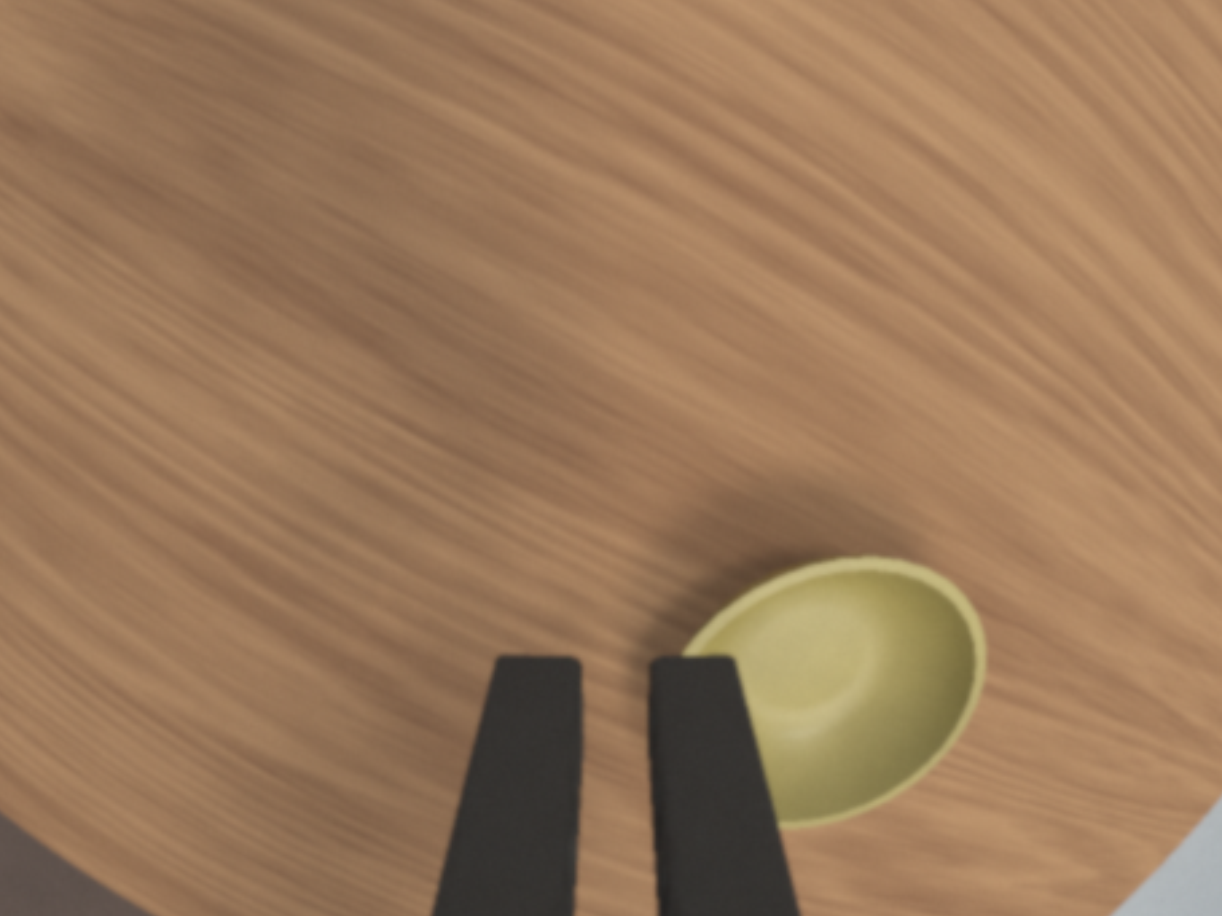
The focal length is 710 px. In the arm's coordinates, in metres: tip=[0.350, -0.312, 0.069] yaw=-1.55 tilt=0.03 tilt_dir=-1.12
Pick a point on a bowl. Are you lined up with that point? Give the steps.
Bowl: pixel (850, 678)
Going straight down, the gripper lands at: (607, 508)
Gap right in the picture ≈ 0.069 m
Gap up in the picture ≈ -0.053 m
Picture right, in the arm's axes = (cos(yaw), sin(yaw)) = (cos(-1.55), sin(-1.55)) = (0.021, -1.000)
Picture up, in the arm's axes = (-sin(yaw), cos(yaw)) = (1.000, 0.021)
Move = gap right × picture right + gap up × picture up = 0.069 × (0.021, -1.000) + (-0.053) × (1.000, 0.021) = (-0.052, -0.070) m
Target = tip + move = (0.350, -0.312) + (-0.052, -0.070) = (0.298, -0.382) m
Distance to move = √((-0.052)² + (-0.070)²) = 0.087 m
Lined up (within 0.02 m)? 0.087 ≥ 0.02, so no
